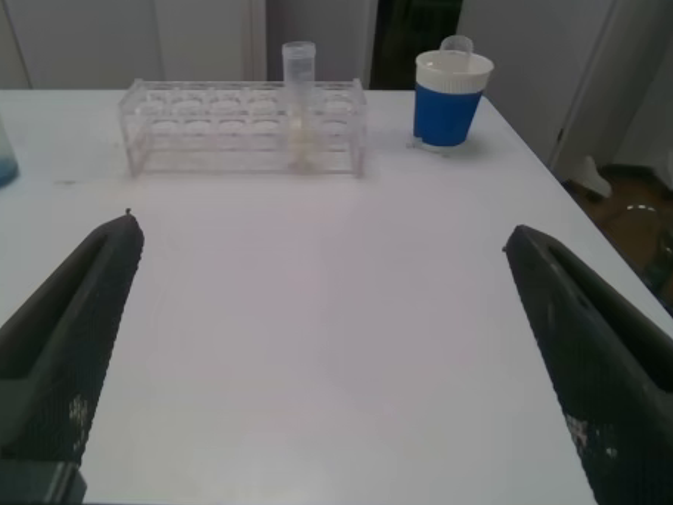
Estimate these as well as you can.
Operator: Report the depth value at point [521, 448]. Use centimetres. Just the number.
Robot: 27.6
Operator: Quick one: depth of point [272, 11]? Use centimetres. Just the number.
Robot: 123.0
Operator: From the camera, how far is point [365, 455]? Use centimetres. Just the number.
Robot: 26.4
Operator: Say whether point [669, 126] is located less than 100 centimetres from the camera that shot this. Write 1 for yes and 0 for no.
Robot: 0
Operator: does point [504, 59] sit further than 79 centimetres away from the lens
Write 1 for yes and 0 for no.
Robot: 1
